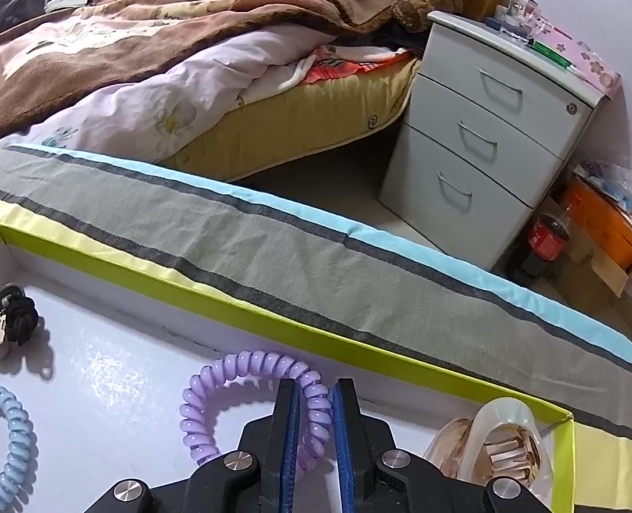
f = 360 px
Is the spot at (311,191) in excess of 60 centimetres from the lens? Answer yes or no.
yes

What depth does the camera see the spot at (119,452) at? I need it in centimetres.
10.1 centimetres, roughly.

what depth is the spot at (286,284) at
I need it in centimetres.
Close to 16.6 centimetres.

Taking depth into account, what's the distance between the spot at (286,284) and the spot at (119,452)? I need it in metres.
Roughly 0.104 metres in a straight line.

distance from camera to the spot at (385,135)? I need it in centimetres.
It's 94.4 centimetres away.

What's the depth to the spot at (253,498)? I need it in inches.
Depth: 2.5 inches.

